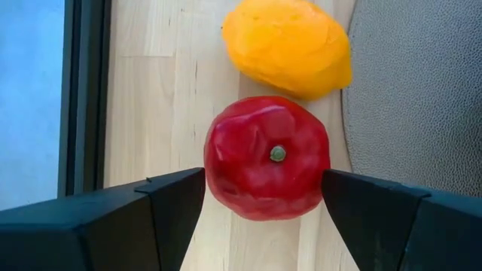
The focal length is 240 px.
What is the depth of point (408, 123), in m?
0.150
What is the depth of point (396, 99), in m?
0.151
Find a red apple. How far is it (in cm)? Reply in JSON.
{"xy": [265, 159], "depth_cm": 10.5}
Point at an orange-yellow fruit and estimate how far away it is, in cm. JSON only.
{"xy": [290, 45], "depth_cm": 12.6}
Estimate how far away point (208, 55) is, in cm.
17.5
